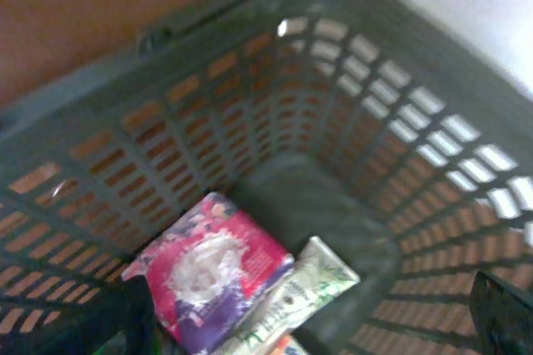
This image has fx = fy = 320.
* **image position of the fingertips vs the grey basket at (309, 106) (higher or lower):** lower
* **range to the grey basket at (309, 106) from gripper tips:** 28 cm
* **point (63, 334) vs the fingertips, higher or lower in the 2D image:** lower
